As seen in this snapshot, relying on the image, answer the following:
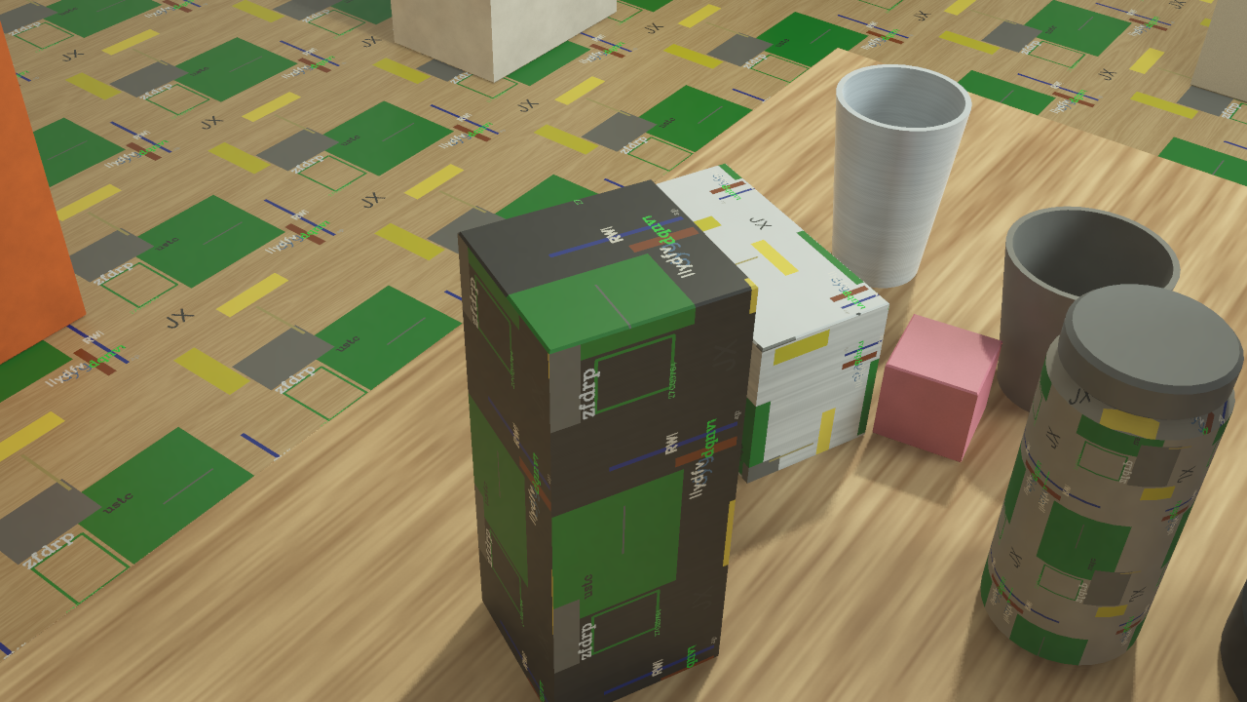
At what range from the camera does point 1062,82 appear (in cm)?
238.2

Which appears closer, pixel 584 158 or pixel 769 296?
pixel 769 296

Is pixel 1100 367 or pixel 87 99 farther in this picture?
pixel 87 99

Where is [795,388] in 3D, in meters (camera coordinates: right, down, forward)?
(0.074, 0.016, 0.580)

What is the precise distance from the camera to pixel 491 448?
47.0 cm

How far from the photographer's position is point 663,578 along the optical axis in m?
0.481

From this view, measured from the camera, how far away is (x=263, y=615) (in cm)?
54.1

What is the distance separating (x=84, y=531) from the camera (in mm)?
1522

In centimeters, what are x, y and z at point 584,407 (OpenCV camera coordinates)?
(-1.2, 1.7, 40.8)

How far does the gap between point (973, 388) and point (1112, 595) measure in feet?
0.403

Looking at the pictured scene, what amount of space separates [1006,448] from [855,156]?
161mm

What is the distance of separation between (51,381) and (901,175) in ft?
4.479

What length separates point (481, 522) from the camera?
51.2 cm

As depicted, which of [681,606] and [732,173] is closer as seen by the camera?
[681,606]

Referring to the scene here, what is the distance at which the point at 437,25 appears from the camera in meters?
2.339

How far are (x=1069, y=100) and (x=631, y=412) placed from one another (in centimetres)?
210.8

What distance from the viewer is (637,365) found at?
1.339 feet
